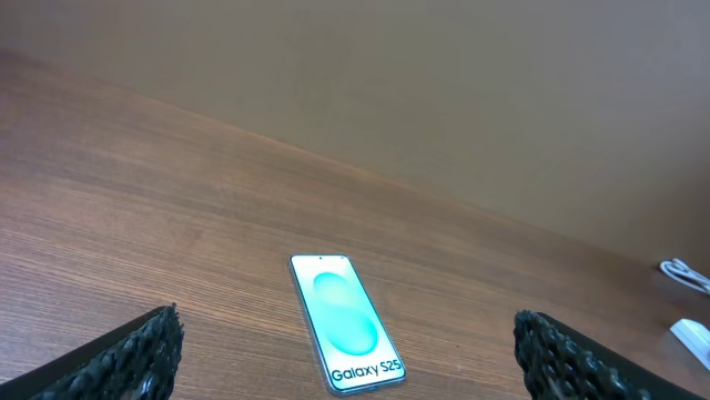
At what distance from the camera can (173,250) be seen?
32.4 centimetres

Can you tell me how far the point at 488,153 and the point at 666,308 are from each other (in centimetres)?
40.9

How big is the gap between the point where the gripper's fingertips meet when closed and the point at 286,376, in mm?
201

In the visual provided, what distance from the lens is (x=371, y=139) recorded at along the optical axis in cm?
60.6

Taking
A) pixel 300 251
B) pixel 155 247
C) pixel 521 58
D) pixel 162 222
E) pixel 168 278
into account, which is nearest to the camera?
pixel 168 278

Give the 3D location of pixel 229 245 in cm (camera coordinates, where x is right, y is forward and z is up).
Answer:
(-12.5, 35.6, -4.4)

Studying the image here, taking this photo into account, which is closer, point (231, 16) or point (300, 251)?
point (300, 251)

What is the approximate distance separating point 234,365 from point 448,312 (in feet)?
0.765

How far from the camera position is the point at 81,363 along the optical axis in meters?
0.063

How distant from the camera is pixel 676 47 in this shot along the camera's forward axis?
0.544 m

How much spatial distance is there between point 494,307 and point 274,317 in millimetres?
271

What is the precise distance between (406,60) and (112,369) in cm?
54.7

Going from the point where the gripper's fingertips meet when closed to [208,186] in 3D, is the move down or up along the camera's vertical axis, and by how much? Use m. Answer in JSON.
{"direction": "up", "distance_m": 0.051}

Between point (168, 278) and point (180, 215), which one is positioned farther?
point (180, 215)

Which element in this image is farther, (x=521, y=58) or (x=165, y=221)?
(x=521, y=58)

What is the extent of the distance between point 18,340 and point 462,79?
1.887 feet

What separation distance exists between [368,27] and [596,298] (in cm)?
53.7

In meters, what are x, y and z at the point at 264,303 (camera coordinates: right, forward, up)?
(-0.079, 0.312, -0.089)

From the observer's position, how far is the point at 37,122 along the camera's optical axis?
1.327 ft

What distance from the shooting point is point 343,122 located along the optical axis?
23.22 inches

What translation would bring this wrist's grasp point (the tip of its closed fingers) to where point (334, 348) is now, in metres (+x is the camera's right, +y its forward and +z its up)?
(-0.016, 0.198, -0.086)

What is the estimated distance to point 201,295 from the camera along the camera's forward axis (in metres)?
0.296

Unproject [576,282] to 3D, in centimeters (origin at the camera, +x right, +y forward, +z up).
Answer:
(35.4, 57.2, -13.1)

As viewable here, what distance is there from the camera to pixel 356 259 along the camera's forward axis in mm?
413

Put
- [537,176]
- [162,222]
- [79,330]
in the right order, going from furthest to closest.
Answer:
[537,176]
[162,222]
[79,330]

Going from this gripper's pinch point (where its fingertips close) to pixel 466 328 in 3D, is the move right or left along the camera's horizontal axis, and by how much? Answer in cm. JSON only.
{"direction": "right", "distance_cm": 12.0}

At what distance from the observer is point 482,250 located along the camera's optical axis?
54.5 cm
